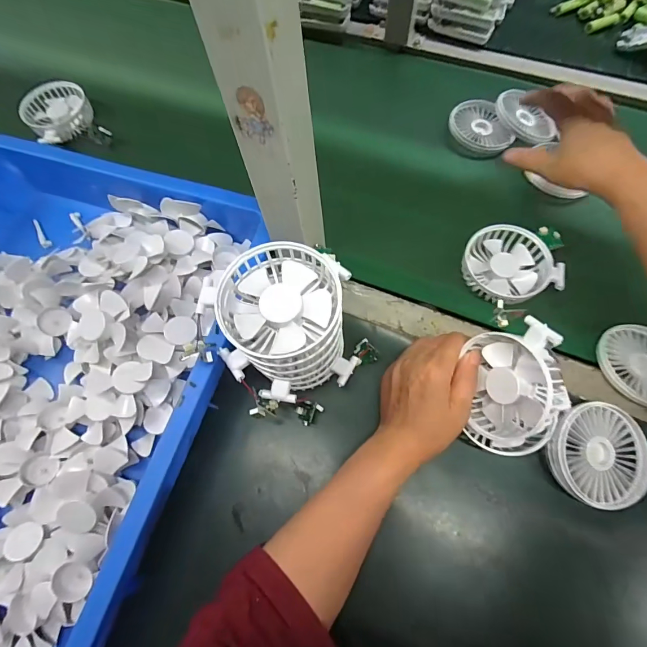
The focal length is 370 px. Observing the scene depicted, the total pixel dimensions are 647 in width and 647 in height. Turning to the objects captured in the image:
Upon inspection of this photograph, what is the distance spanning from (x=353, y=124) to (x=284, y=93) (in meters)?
0.54

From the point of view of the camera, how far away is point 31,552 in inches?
12.78

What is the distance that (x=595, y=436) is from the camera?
1.103 ft

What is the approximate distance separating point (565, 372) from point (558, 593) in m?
0.21

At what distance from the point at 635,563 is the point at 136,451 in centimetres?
47.8

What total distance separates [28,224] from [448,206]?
1.797 feet

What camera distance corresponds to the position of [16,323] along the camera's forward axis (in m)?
0.39

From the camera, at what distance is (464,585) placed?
381 mm

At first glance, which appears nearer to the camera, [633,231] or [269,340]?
[269,340]

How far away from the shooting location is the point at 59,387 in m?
0.39

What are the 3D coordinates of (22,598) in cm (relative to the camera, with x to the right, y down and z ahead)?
(-25.5, 23.3, 31.3)

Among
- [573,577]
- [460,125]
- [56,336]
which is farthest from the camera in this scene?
[460,125]

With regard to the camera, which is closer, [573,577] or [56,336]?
[573,577]

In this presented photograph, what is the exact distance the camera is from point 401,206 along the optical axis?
49.9 centimetres

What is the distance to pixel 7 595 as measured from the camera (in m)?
0.32

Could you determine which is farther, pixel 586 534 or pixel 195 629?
pixel 586 534

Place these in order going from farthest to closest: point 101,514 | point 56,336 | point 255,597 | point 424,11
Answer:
point 424,11 → point 56,336 → point 101,514 → point 255,597

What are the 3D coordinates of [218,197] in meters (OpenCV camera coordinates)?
(-0.115, -0.139, 0.408)

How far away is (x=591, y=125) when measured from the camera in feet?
1.11

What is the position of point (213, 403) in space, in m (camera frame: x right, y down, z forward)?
(-0.114, 0.083, 0.383)

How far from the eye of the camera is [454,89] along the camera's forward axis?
605mm

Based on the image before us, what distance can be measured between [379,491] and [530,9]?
73.1cm

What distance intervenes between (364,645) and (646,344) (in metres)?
0.41
